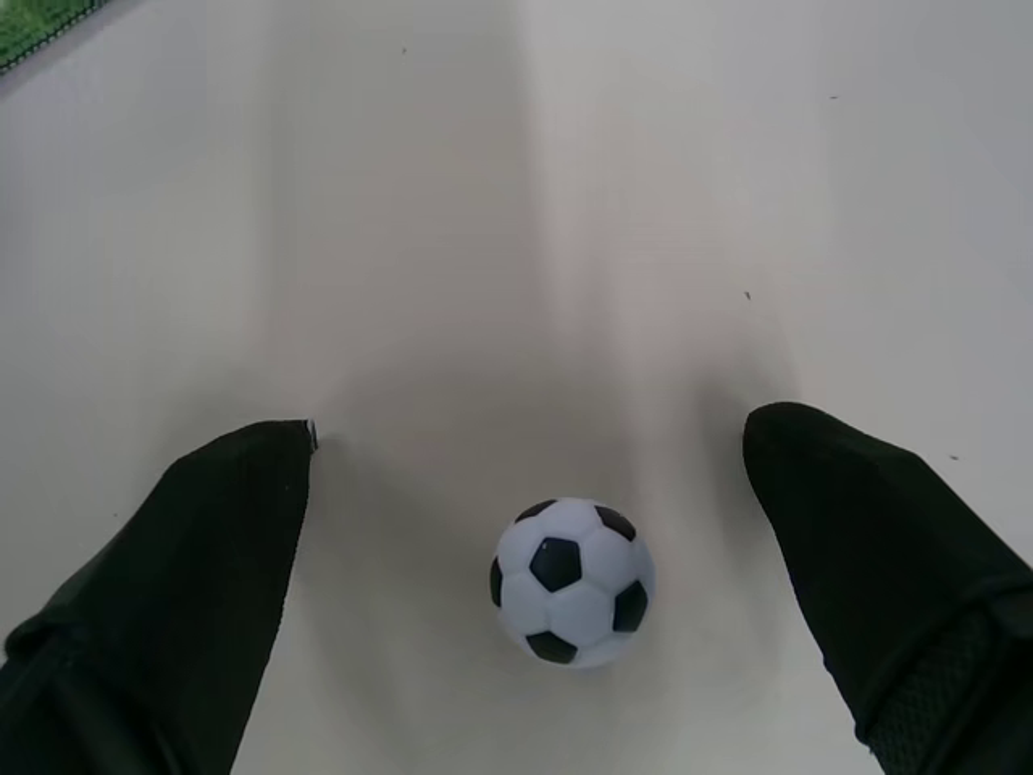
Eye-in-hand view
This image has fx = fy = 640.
Determine the physical width of the soccer ball. Reply in plain English. Answer: I'd say 2.2cm.
